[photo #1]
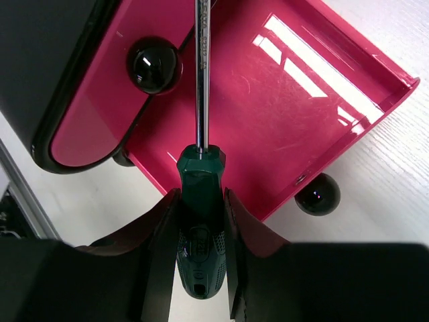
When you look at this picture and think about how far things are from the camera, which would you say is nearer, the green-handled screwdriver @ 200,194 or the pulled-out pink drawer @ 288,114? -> green-handled screwdriver
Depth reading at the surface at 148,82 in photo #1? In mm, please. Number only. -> 136
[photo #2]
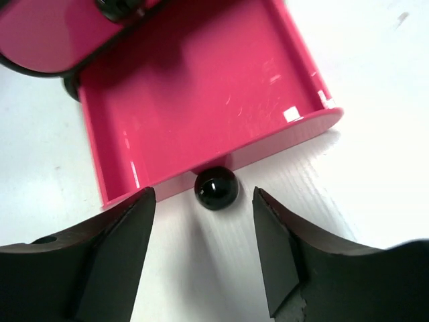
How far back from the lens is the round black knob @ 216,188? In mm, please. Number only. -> 168
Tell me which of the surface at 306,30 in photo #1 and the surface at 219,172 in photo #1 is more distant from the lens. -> surface at 306,30 in photo #1
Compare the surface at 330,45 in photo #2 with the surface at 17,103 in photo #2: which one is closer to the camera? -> surface at 330,45 in photo #2
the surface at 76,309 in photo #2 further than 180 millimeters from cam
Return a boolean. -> False
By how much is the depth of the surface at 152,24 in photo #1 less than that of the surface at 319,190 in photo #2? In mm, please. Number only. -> 38
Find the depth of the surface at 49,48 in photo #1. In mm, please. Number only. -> 127
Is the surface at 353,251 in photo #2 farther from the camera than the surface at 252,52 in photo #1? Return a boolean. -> False
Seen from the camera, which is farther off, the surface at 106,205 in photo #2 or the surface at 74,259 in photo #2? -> surface at 106,205 in photo #2
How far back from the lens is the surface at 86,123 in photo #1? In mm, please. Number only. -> 154
